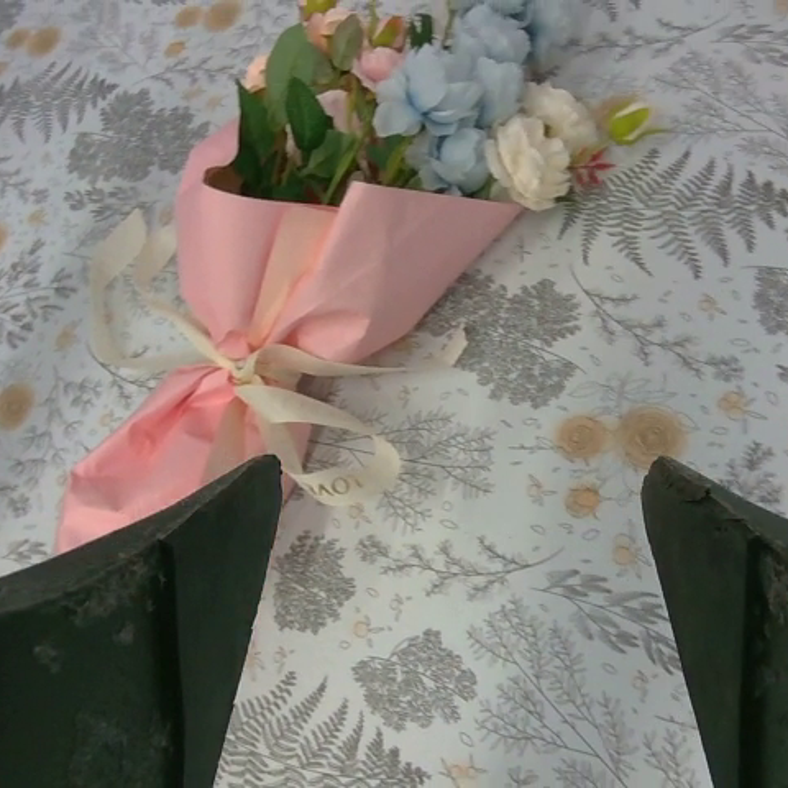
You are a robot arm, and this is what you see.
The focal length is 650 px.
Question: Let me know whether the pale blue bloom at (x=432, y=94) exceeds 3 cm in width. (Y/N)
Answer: Y

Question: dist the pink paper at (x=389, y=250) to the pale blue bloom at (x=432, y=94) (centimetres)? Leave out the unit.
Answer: 9.4

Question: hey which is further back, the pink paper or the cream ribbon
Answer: cream ribbon

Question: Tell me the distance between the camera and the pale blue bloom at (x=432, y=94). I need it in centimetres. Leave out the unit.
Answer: 37.2

